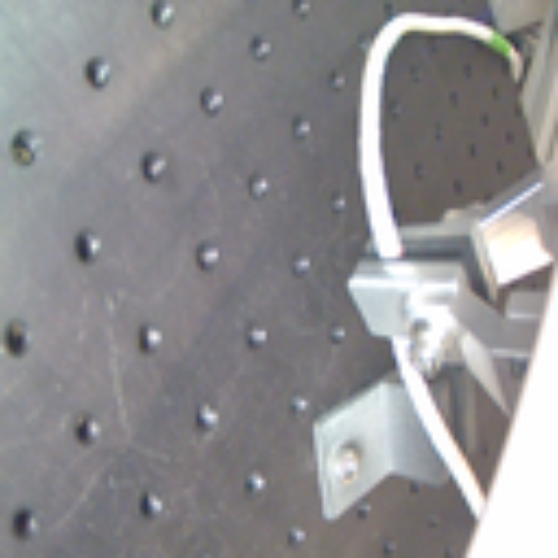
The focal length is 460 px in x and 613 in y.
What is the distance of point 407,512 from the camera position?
0.19 m

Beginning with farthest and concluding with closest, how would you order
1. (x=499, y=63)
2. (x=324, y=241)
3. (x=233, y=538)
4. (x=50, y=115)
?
1. (x=499, y=63)
2. (x=324, y=241)
3. (x=233, y=538)
4. (x=50, y=115)

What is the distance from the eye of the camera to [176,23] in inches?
4.90

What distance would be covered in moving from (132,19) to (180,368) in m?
0.07

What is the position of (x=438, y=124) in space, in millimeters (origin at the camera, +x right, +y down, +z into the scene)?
(79, -56, 208)

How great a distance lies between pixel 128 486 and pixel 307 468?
6.4 cm

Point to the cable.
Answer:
[368,154]

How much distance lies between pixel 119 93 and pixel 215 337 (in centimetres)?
5.8

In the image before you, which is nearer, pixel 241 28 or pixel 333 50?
pixel 241 28

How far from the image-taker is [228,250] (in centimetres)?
13.5

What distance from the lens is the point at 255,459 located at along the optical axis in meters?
0.14

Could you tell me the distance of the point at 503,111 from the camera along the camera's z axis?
256 mm

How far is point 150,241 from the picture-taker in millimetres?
120

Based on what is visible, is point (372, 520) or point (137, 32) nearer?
point (137, 32)

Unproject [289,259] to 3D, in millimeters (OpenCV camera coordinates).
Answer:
(5, -5, 149)

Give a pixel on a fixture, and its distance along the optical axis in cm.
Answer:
(368, 446), 16.7 cm

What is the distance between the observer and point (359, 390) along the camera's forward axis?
16.9 cm

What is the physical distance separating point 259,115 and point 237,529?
98 millimetres

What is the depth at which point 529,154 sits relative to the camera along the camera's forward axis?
0.923 ft
